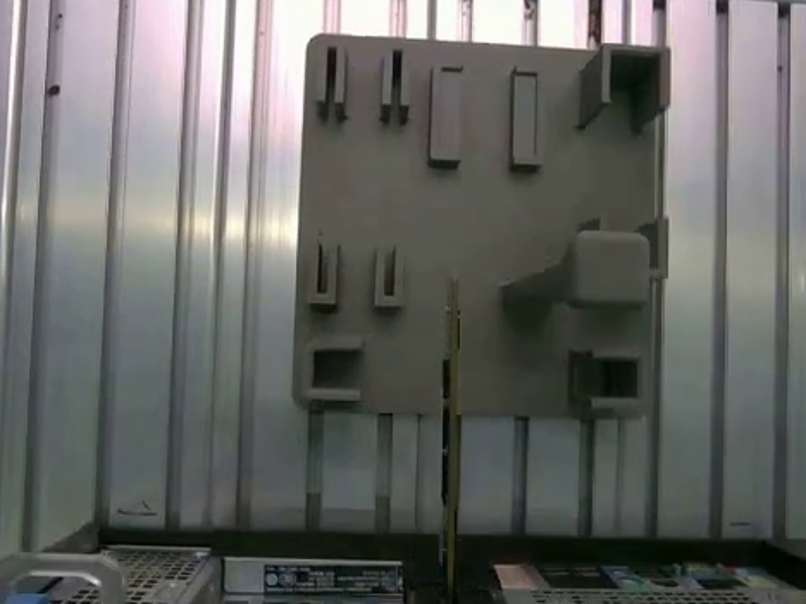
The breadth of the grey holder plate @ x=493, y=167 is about 20.0 centimeters.
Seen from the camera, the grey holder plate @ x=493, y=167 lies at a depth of 39.4 centimeters.
